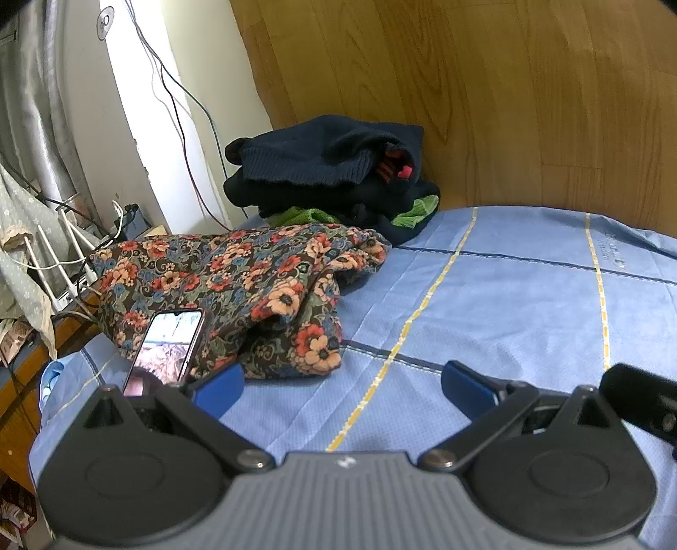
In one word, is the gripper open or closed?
Open
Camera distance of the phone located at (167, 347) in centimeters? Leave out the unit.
24.4
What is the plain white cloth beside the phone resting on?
The cloth is floral, not plain white; it's on the bed.
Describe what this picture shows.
A gripper faces a bed with a blue sheet, on which there are a floral cloth, a phone and a pile of dark folded clothes.
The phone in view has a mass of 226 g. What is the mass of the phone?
226 g
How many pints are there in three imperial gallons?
There are 24 pints in three imperial gallons.
